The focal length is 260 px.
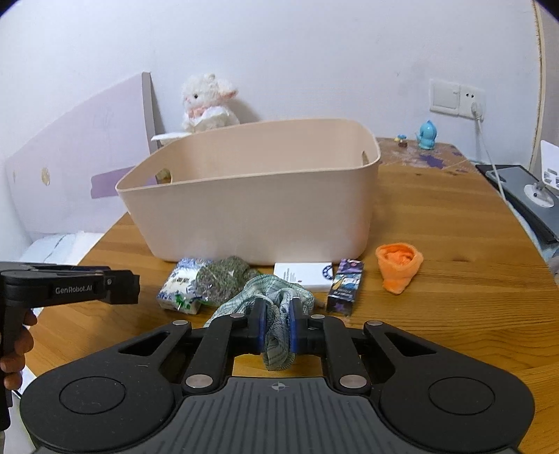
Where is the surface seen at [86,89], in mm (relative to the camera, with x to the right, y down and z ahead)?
(-723, -587, 643)

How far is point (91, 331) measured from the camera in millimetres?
248

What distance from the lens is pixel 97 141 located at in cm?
70.3

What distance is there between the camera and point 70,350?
22.5 cm

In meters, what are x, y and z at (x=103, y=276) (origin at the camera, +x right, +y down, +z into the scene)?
(-0.134, 0.023, 0.165)

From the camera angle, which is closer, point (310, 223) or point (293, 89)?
point (310, 223)

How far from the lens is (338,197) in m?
0.217

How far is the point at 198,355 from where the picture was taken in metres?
0.068

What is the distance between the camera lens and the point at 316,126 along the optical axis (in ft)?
1.184

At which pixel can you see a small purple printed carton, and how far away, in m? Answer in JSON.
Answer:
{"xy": [346, 285], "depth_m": 0.232}

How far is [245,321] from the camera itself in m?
0.099

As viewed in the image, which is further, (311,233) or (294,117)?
(294,117)

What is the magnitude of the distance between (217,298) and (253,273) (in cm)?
4.7

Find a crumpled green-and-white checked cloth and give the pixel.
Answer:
(276, 307)

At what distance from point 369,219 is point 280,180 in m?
0.101

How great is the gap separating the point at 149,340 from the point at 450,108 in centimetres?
76.6

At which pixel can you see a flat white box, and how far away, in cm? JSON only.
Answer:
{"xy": [302, 276], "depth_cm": 26.0}

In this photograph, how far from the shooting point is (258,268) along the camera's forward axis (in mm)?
296

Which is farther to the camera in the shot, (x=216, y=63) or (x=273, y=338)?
(x=216, y=63)

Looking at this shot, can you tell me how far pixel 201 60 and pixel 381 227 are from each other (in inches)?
25.66
